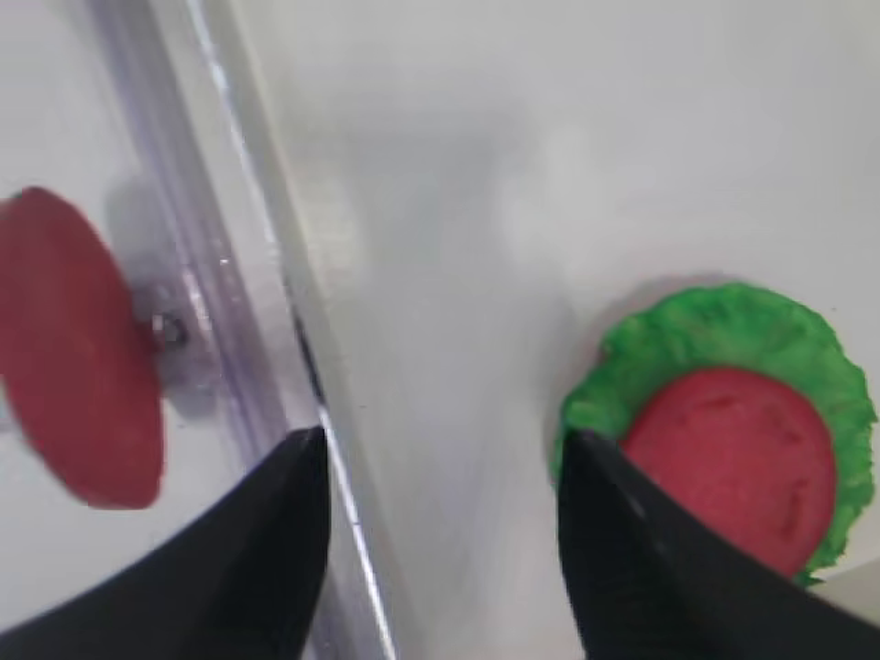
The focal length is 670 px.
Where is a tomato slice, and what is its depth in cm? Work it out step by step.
Position in the image: (729, 440)
Edge pixels: (658, 393), (833, 515)
Span in pixels = √((833 - 658)² + (515 - 393)²) = 213 px
True span ≈ 7.1 cm
Distance = focal length × true span / span in pixels = 670 × 7.1 / 213 = 22.3 cm
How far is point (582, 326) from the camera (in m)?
0.24
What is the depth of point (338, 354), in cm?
22.5
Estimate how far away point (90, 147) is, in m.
0.20
